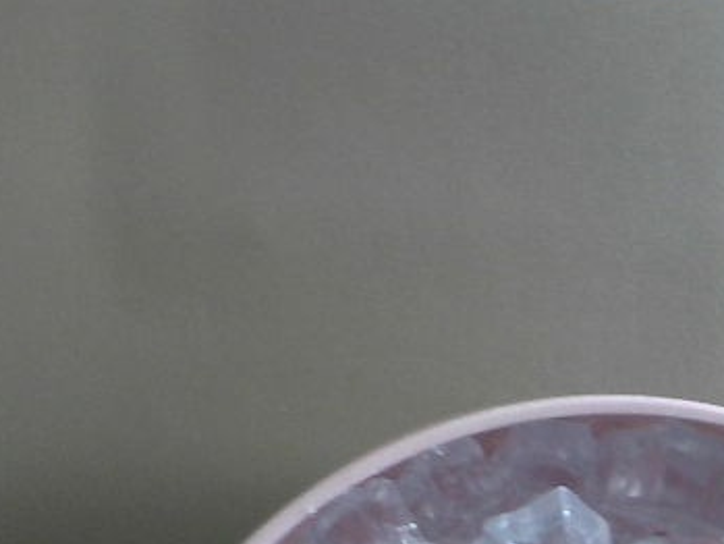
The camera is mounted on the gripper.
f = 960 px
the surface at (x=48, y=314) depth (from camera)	29 cm
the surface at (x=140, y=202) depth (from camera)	28 cm
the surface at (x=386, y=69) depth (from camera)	28 cm
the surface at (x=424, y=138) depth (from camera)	28 cm
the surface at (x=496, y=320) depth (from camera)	29 cm
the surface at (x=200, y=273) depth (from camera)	29 cm
